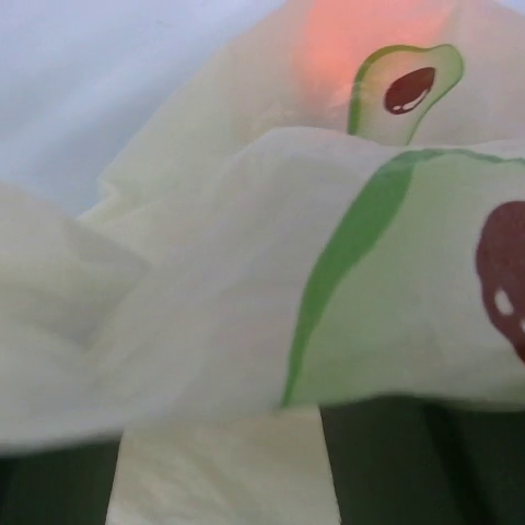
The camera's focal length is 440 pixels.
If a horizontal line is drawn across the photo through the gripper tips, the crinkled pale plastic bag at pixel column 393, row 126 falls above it.
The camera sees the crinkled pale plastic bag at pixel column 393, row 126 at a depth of 23.7 cm.
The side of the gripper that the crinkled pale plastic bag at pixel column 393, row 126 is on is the right.
